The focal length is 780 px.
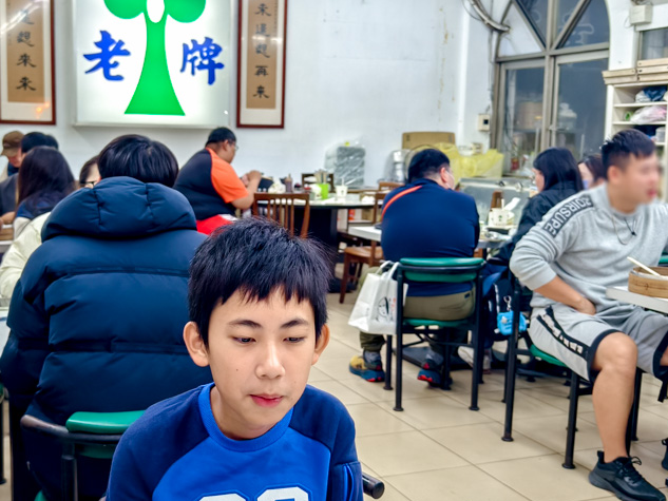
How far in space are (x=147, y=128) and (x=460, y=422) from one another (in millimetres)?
5108

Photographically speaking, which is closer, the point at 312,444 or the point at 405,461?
the point at 312,444

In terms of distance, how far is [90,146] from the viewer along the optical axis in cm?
768

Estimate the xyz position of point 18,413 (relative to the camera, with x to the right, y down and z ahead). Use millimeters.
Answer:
(-907, 472, 2153)

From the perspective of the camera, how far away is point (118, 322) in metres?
1.85

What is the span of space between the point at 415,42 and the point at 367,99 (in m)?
0.89

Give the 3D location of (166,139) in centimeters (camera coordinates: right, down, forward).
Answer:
(-177, -117, 811)

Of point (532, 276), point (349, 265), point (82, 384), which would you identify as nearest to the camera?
point (82, 384)

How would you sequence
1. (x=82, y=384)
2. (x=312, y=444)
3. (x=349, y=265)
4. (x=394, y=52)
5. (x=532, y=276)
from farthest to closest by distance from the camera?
(x=394, y=52) > (x=349, y=265) > (x=532, y=276) > (x=82, y=384) > (x=312, y=444)

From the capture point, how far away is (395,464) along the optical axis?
3.37m

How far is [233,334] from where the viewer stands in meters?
1.10

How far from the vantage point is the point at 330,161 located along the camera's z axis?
891 cm

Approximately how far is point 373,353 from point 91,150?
4.28 m

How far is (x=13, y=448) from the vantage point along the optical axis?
2.24 metres

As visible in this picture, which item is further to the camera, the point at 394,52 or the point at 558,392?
the point at 394,52

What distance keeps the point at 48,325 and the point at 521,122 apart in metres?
8.07

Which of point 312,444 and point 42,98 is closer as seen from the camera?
point 312,444

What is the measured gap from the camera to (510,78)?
943cm

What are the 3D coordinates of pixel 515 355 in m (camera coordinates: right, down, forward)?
(0.81, 0.48, 3.73)

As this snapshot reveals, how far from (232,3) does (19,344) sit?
22.0 feet

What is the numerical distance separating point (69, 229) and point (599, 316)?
237cm

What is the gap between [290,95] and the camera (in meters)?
8.60

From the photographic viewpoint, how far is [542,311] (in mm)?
3539
